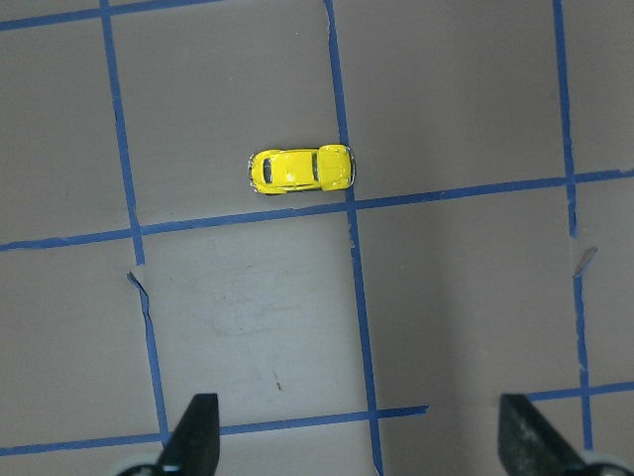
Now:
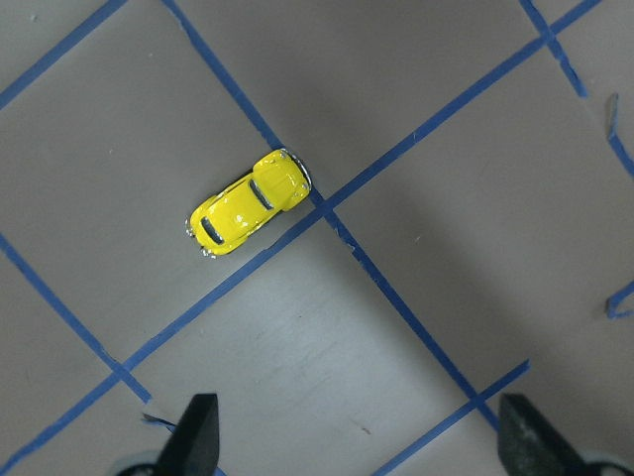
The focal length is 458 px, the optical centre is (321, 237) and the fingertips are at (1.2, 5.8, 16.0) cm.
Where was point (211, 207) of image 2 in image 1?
[275, 155]
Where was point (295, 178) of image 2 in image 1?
[344, 172]
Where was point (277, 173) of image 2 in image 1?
[335, 160]
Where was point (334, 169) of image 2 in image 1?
[374, 182]
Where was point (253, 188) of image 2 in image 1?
[313, 159]
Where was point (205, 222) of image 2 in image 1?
[266, 162]
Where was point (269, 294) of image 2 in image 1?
[275, 241]
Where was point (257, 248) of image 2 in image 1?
[288, 204]
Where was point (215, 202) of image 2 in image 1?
[280, 153]
